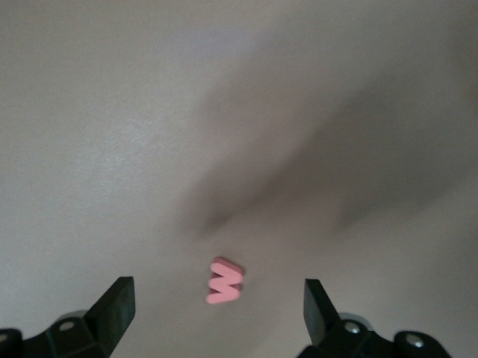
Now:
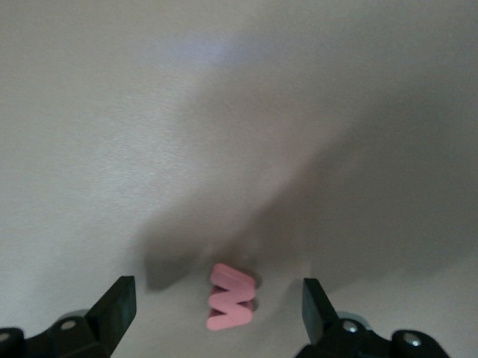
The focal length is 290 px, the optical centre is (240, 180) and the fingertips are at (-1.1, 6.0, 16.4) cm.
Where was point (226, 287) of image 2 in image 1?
[222, 274]
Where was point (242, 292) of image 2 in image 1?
[233, 278]
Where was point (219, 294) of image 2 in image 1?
[216, 278]
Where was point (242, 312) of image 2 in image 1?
[233, 292]
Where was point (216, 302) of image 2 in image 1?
[214, 284]
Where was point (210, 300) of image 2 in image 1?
[209, 283]
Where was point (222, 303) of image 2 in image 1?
[218, 285]
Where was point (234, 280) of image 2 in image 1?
[228, 269]
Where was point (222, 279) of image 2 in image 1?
[219, 268]
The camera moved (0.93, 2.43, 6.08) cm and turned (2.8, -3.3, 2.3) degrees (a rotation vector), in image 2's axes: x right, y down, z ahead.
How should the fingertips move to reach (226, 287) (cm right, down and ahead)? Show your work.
Same point in image 1: (222, 274)
Lens distortion: small
Without the rotation = (222, 274) rotated by (-2.8, 3.3, -2.3) degrees = (243, 290)
Disparity in x = 243 − 226 = 17 px
Pixels from centre = 243 − 240 = 3 px
Depth = (focal length × move right − pixels from centre × move ahead) ÷ disparity = (290 × 0.93 − 3 × 6.08) ÷ 17 = (269.7 − 18.24) ÷ 17 = 251.46 ÷ 17 = 14.8 cm
Right of the camera = (x − centre x) × depth ÷ focal length = (226 − 240) × 14.8 ÷ 290 = -0.7 cm
Down from the camera = (y − centre y) × depth ÷ focal length = (287 − 180) × 14.8 ÷ 290 = 5.5 cm
From the fingertips = (right, down, depth) − fingertips = (-0.7, 5.5, 14.8) − (-1.1, 6.0, 16.4) = (0.4, -0.5, -1.6) cm
If I closed now, would that point be between the fingertips? yes
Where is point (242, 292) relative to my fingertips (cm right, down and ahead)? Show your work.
Same point in image 1: (233, 278)
Lens distortion: small
Without the rotation = (233, 278) rotated by (-2.8, 3.3, -2.3) degrees = (254, 294)
Disparity in x = 254 − 242 = 12 px
Pixels from centre = 254 − 240 = 14 px
Depth = (focal length × move right − pixels from centre × move ahead) ÷ disparity = (290 × 0.93 − 14 × 6.08) ÷ 12 = (269.7 − 85.12) ÷ 12 = 184.58 ÷ 12 = 15.4 cm
Right of the camera = (x − centre x) × depth ÷ focal length = (242 − 240) × 15.4 ÷ 290 = 0.1 cm
Down from the camera = (y − centre y) × depth ÷ focal length = (292 − 180) × 15.4 ÷ 290 = 5.9 cm
From the fingertips = (right, down, depth) − fingertips = (0.1, 5.9, 15.4) − (-1.1, 6.0, 16.4) = (1.2, -0.1, -1.0) cm
If I closed now, would that point be between the fingertips? yes
